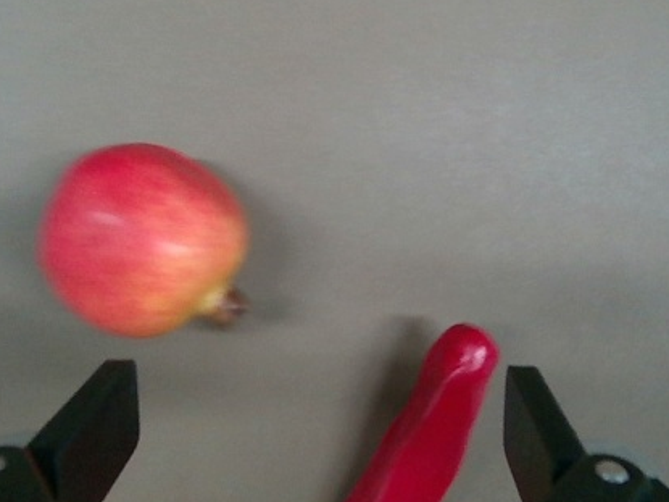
will need to grip the pomegranate, how wide is it
Answer in inches. Format: JSON
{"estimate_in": 3}
camera to the pomegranate distance pls
Answer in inches. Format: JSON
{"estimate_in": 9}
